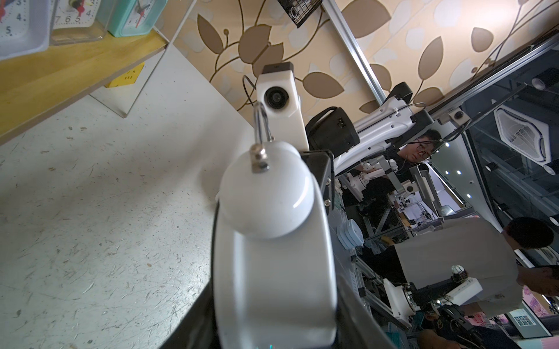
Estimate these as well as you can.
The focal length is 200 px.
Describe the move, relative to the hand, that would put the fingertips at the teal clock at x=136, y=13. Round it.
That's 6 inches left, 5 inches up and 8 inches forward.
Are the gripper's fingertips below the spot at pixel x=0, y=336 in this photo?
No.
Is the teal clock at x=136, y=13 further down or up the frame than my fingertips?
The teal clock at x=136, y=13 is further up in the frame.
